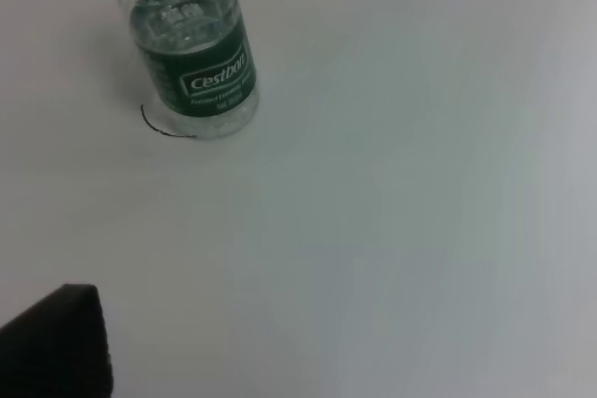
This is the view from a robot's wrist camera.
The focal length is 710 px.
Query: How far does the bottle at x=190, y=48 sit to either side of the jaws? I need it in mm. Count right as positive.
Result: -98
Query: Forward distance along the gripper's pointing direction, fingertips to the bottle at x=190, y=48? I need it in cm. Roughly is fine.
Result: 27
